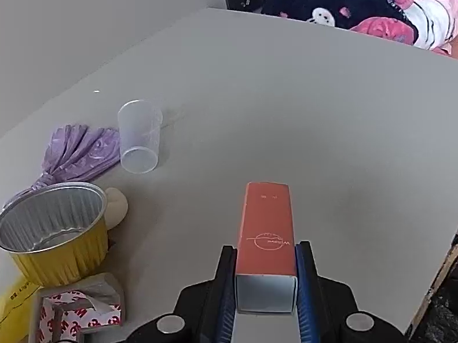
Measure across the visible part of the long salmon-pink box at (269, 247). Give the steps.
Physical size ≈ 1.9 cm
Opposite edges: (237, 247), (294, 247)
Size in the image = 294 − 237 = 57 px
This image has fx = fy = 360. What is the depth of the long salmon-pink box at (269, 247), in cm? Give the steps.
Depth = focal length × physical size / size in the image = 360 × 1.9 / 57 = 12.0 cm
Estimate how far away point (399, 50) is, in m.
0.39
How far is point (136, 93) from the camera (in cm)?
39.7
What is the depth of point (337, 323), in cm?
8.0
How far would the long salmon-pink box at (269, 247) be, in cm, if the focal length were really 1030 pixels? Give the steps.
Depth = focal length × physical size / size in the image = 1030 × 1.9 / 57 = 34.3 cm
